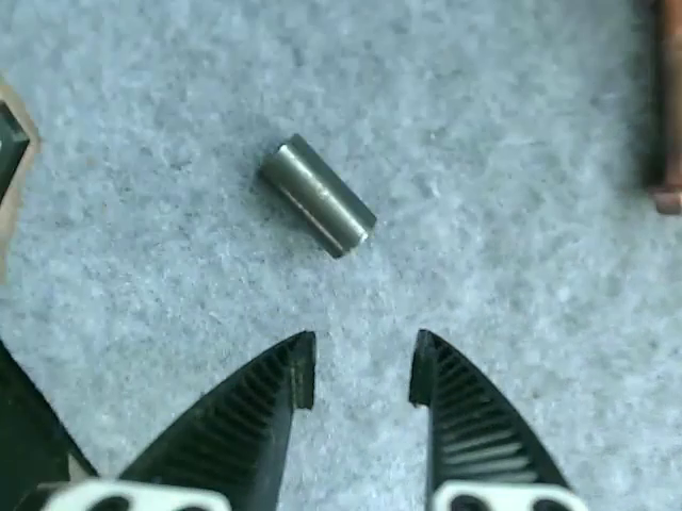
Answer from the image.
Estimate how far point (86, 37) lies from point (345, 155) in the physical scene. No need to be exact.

The distance is about 78mm.

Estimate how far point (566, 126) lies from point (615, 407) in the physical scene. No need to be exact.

The distance is about 101mm.

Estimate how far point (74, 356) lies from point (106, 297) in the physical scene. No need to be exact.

The distance is about 26mm.

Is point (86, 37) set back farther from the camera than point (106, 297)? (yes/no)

no

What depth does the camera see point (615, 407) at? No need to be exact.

Around 170mm.

